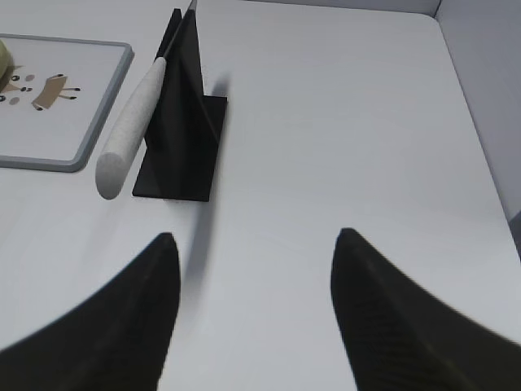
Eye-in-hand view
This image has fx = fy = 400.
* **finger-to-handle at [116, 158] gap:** 165 mm
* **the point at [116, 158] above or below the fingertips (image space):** above
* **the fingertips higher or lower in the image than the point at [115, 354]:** higher
